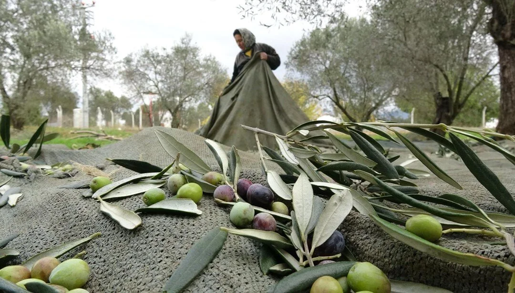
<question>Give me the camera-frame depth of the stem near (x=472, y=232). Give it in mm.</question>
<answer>The depth is 199 millimeters.</answer>
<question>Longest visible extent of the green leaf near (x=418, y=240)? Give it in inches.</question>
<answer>That's around 3.1 inches.</answer>
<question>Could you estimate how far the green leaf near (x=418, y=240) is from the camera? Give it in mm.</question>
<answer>189 millimeters from the camera.</answer>
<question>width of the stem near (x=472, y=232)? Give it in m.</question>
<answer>0.002 meters</answer>
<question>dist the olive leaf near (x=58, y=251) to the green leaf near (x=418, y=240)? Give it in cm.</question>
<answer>The distance is about 18.3 centimeters.</answer>
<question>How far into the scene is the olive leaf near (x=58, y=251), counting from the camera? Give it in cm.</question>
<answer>Maybe 21.6 centimeters.</answer>
